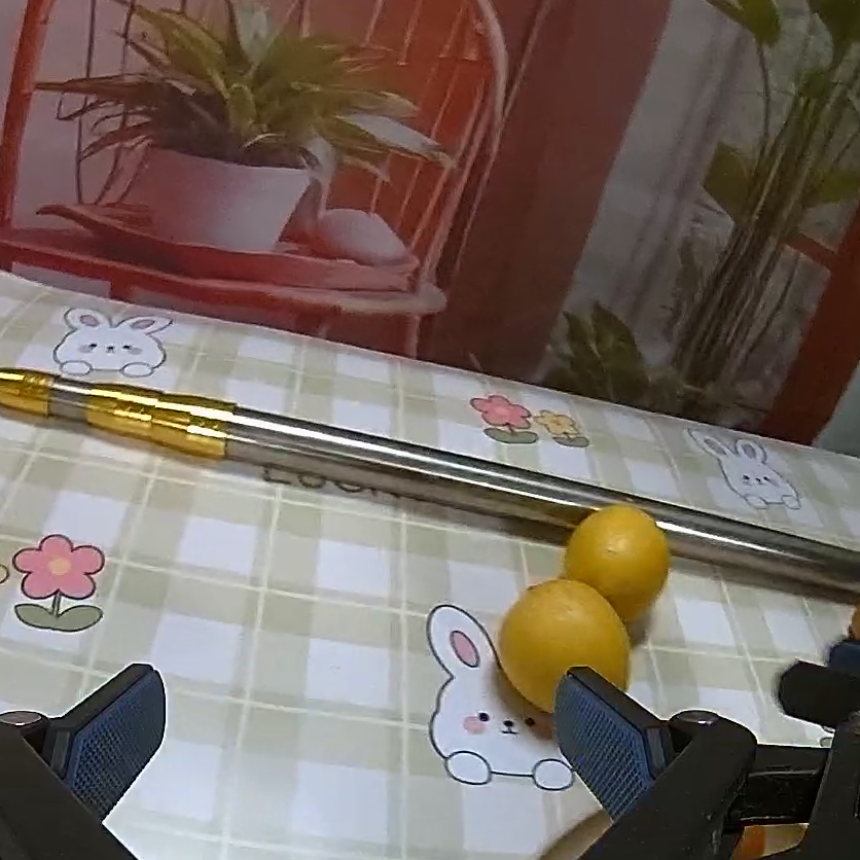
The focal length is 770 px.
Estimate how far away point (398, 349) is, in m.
0.742
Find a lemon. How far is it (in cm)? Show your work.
Location: (557, 629)
Opposite edges: (499, 661), (622, 623)
Size in the image = sqrt((622 - 499)**2 + (661 - 623)**2) = 129 px
Actual size ~ 5.5 cm
Distance = focal length * actual size / size in the image = 770 * 5.5 / 129 = 32.8 cm
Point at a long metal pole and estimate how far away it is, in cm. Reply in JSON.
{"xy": [196, 425], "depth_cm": 39.7}
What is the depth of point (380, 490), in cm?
41.4
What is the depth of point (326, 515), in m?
0.397
